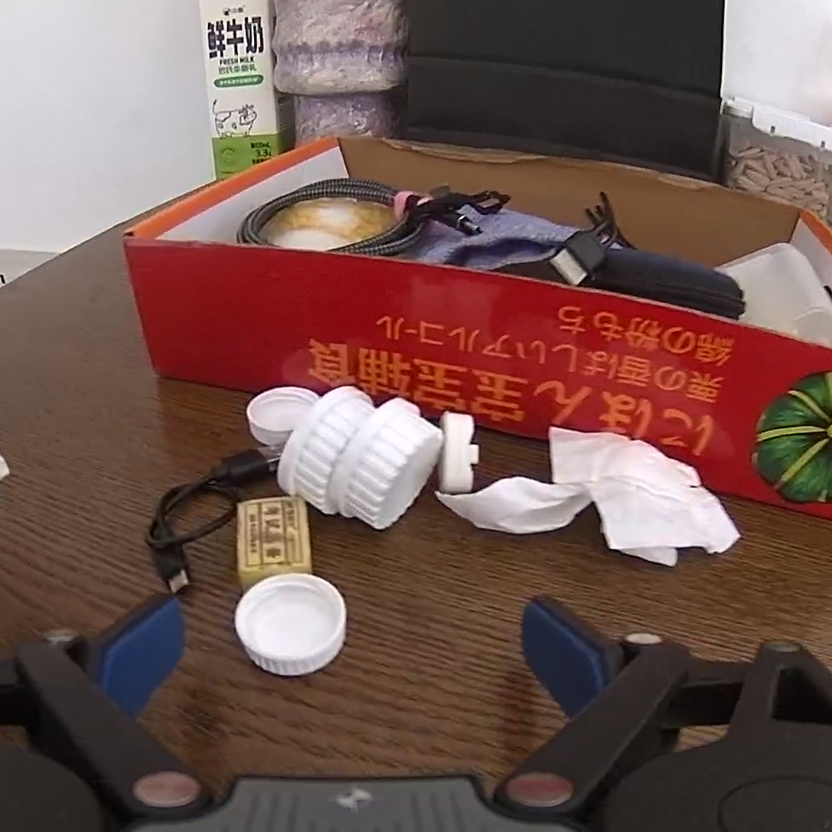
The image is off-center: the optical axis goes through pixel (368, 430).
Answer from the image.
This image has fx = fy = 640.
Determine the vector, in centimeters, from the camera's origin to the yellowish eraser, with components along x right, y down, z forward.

(-2.6, 2.3, 19.2)

